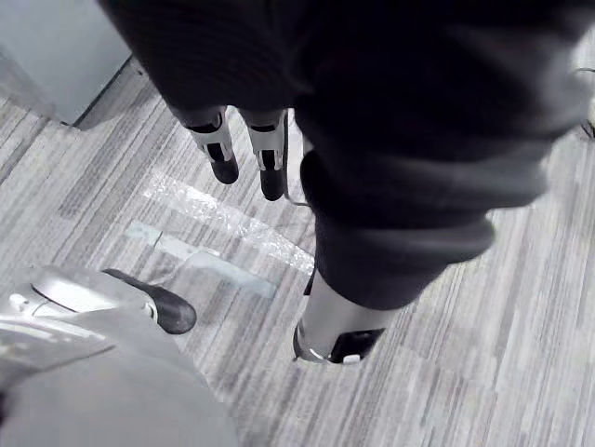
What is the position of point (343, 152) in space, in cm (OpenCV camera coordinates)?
(0.8, -1.9, 6.5)

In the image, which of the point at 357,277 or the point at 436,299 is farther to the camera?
the point at 436,299

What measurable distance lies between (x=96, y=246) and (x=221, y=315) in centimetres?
27.2

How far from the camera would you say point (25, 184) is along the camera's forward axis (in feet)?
1.743

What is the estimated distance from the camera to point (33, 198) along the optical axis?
0.529 m

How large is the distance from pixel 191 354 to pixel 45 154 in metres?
0.482

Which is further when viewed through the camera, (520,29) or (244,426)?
(244,426)

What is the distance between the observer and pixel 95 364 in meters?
0.175

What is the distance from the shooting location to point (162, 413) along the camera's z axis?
6.66 inches

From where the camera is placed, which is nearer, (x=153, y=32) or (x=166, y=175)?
(x=153, y=32)

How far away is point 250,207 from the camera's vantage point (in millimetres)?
606

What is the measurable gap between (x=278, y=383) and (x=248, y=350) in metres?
0.092

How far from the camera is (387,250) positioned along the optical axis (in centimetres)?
7.9

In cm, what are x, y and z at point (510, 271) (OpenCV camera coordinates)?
(53.8, 9.3, 75.2)

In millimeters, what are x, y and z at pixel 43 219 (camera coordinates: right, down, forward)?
(-494, -32, 526)

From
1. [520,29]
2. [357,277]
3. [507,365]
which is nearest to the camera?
[520,29]

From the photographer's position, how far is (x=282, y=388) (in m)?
0.586

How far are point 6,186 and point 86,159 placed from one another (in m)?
0.151

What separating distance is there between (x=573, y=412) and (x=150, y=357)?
107.0 centimetres

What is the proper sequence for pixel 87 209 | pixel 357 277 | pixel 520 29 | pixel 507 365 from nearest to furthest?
pixel 520 29
pixel 357 277
pixel 87 209
pixel 507 365

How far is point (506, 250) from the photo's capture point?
756 millimetres

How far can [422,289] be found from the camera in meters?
0.113

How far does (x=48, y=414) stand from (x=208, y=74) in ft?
0.565
